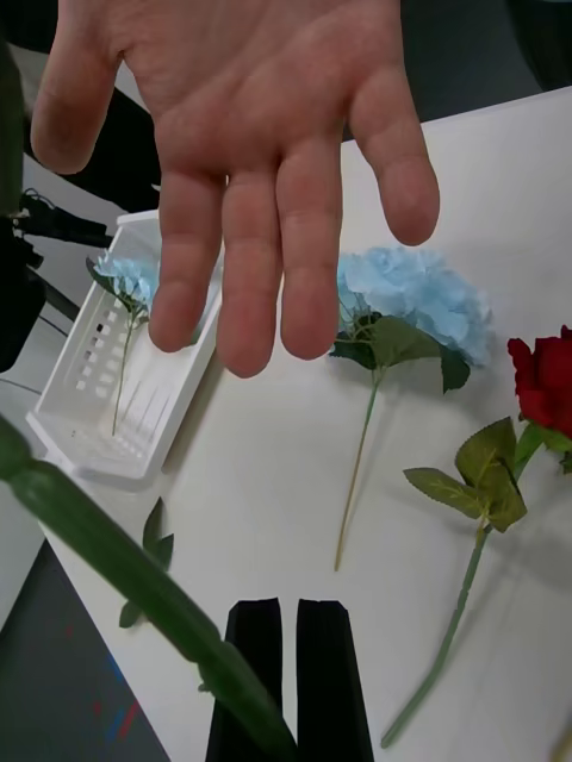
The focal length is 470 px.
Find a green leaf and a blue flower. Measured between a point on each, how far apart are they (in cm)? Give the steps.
Green leaf: pixel (437, 485), depth: about 31.6 cm
Blue flower: pixel (422, 289), depth: about 35.0 cm
Difference across the image: about 13.9 cm
Depth difference = 35.0 - 31.6 = 3.4 cm
Total distance = sqrt(difference across the image^2 + depth difference^2) = sqrt(13.9^2 + 3.4^2) = 14.3 cm
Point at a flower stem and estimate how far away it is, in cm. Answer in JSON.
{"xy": [482, 536], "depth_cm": 30.9}
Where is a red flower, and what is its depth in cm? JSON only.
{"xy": [542, 382], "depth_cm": 27.4}
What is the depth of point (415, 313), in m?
0.348
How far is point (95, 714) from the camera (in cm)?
178.3
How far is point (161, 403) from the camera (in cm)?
69.2
